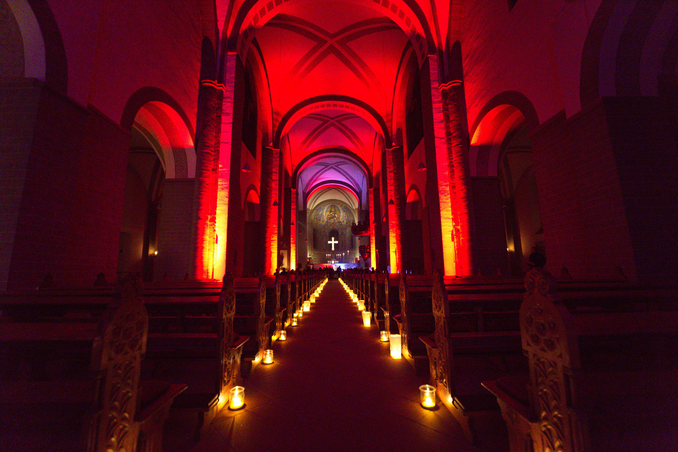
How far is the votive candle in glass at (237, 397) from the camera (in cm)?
187.9
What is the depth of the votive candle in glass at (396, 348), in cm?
291.2
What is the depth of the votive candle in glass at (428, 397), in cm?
187.2
